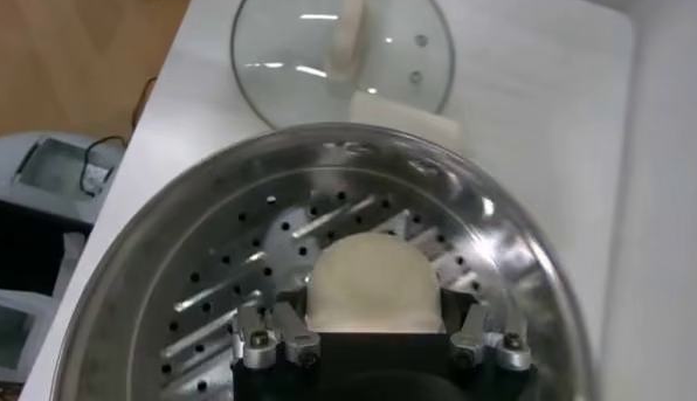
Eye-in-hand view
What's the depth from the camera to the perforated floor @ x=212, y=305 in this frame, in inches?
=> approximately 10.9 in
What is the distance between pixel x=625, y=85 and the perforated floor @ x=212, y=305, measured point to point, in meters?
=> approximately 0.598 m
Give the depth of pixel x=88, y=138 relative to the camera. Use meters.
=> approximately 0.995 m
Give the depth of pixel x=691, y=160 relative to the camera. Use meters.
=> approximately 0.423 m
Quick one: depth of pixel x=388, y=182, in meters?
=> approximately 0.298 m
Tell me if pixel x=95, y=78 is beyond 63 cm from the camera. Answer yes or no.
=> yes
